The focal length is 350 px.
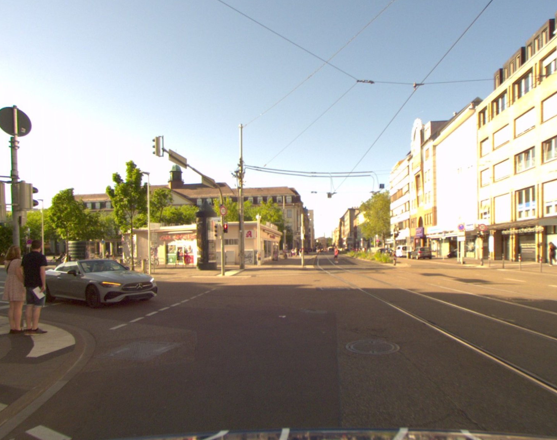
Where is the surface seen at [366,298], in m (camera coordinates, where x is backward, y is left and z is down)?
(-10.60, -2.73, 2.47)

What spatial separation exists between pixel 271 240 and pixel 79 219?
2077cm

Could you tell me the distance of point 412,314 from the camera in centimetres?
812

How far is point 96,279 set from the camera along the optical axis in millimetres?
10025

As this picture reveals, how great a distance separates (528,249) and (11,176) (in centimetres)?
3417

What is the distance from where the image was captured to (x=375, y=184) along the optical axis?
2372cm

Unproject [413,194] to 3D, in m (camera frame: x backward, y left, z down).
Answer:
(-62.09, -24.03, -4.39)

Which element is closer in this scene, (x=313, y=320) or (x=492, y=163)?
(x=313, y=320)

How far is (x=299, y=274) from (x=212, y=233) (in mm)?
9006

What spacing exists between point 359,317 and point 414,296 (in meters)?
3.94

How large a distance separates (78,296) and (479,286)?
14.0 m

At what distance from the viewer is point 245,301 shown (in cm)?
1100

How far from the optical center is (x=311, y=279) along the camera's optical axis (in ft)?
56.9

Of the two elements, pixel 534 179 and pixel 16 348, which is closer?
pixel 16 348

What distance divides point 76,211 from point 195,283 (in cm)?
2092

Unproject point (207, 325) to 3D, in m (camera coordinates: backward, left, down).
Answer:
(-7.63, 1.57, 2.37)

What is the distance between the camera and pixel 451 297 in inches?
411

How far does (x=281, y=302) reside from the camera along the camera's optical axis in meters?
10.2

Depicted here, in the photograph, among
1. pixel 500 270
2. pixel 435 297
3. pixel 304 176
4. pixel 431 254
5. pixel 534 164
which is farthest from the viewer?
pixel 431 254

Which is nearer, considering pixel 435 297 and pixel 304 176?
pixel 435 297

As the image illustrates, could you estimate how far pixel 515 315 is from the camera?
25.0 ft

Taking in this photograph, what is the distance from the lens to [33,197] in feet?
25.1

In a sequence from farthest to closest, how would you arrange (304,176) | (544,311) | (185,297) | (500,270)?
(304,176), (500,270), (185,297), (544,311)
